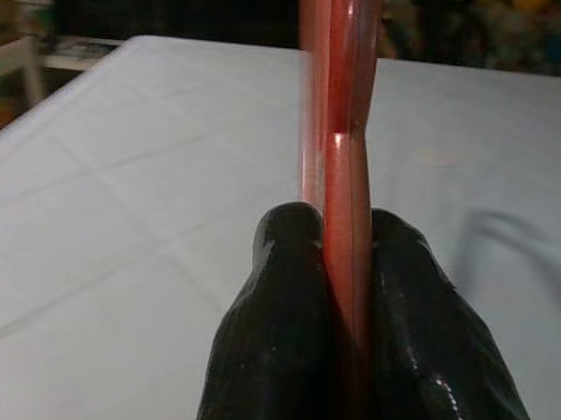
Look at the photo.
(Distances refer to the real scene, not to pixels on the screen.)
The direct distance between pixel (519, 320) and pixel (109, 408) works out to 20.9 centimeters.
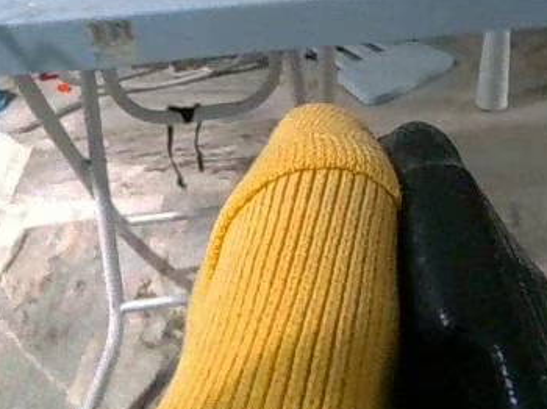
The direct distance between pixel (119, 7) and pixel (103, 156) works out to 55.1 centimeters.
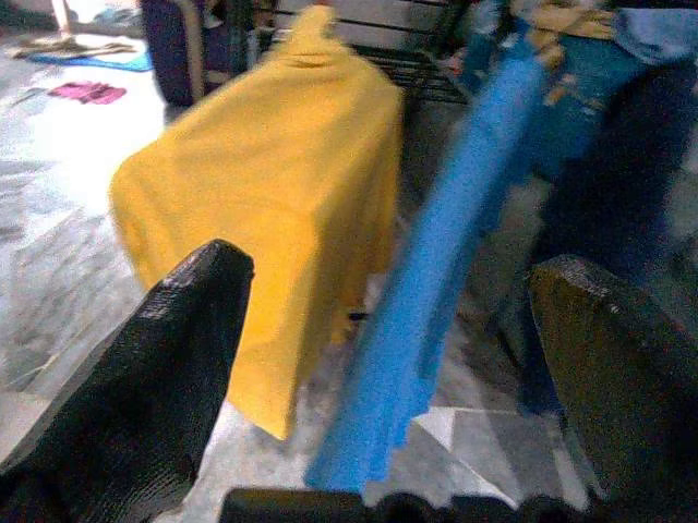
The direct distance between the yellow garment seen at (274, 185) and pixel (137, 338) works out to 28.5 centimeters.
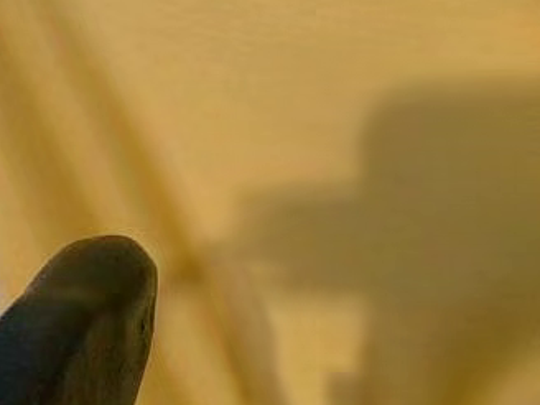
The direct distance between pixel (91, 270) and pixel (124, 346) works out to 1.1 centimeters.
